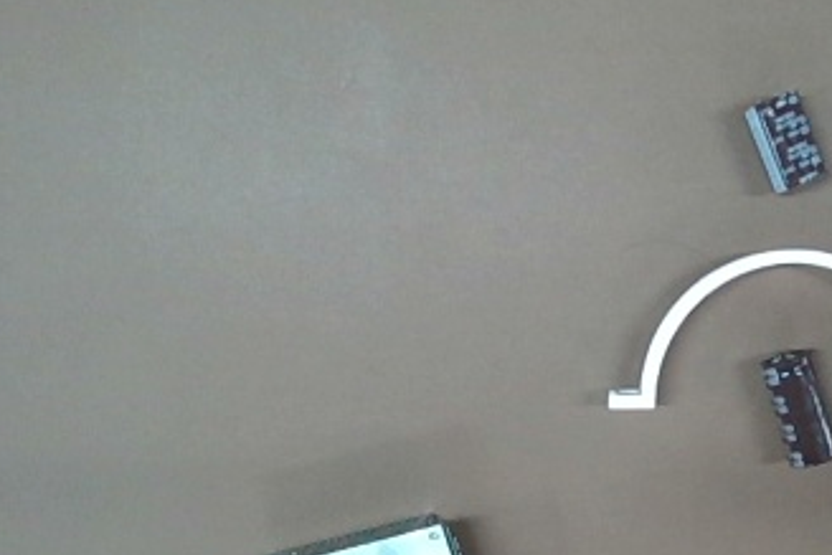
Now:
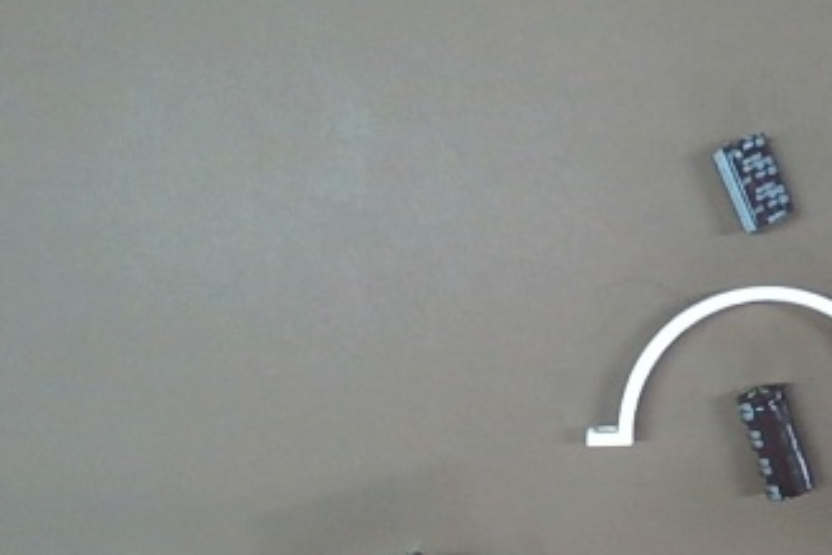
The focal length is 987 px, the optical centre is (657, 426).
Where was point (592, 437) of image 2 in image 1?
[613, 399]
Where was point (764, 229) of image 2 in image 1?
[795, 190]
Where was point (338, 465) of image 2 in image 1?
[354, 423]
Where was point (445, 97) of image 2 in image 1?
[470, 47]
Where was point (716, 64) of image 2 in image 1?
[749, 19]
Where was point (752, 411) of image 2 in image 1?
[777, 377]
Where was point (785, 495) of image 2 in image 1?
[808, 462]
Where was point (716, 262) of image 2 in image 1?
[744, 223]
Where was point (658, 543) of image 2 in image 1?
[677, 509]
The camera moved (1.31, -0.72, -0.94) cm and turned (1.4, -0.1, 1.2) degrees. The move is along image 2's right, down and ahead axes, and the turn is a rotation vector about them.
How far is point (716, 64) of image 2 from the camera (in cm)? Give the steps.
In image 1: (749, 19)
Lens distortion: small
Without the rotation = (749, 19) rotated by (-1.4, 0.1, -1.2) degrees = (742, 45)
Parallax in x = 742 - 716 = 26 px
Pixels from centre = 742 - 657 = 85 px
Depth = (focal length · move right - pixels from centre · move ahead) / parallax = (987 · 1.31 - 85 · (-0.94)) / 26 = (1292.97 - (-79.9)) / 26 = 1372.87 / 26 = 52.8 cm
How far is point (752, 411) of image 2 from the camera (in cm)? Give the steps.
In image 1: (777, 377)
Lens distortion: small
Without the rotation = (777, 377) rotated by (-1.4, 0.1, -1.2) degrees = (778, 399)
Parallax in x = 778 - 752 = 26 px
Pixels from centre = 778 - 657 = 121 px
Depth = (focal length · move right - pixels from centre · move ahead) / parallax = (987 · 1.31 - 121 · (-0.94)) / 26 = (1292.97 - (-113.74)) / 26 = 1406.71 / 26 = 54.1 cm
